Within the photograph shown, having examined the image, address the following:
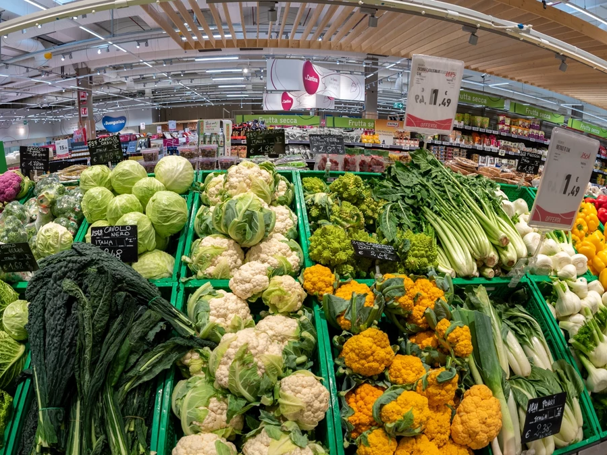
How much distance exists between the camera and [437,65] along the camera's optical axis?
234 cm

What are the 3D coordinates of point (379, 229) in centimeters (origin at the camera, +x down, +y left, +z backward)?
(1, -45, -229)

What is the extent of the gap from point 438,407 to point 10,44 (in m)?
13.1

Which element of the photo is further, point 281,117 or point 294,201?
point 281,117

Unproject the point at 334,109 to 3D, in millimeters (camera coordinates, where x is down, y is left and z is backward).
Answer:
(-6123, -1536, -19222)

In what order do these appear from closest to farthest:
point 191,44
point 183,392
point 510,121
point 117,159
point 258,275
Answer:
point 183,392
point 258,275
point 117,159
point 191,44
point 510,121

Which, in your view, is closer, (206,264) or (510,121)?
(206,264)

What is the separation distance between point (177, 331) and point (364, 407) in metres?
0.83

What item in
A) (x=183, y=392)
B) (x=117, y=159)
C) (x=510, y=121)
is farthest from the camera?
(x=510, y=121)

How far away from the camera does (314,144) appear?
11.7 ft

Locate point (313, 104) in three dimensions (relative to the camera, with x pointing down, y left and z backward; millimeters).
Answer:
(-3436, -247, -10336)

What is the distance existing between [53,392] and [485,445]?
1697mm

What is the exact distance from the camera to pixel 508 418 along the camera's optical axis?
64.3 inches

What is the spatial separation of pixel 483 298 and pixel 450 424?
27.9 inches

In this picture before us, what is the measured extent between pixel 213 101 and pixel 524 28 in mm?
21830

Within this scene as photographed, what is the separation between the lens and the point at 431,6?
9.50ft

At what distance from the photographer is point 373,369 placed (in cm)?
154

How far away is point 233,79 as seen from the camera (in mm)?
15397

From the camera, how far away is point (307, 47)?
6.84m

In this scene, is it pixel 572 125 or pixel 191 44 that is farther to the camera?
pixel 572 125

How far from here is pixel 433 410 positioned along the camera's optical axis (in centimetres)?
155

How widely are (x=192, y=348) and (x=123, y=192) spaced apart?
3.99 ft

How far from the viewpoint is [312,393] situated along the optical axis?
139cm
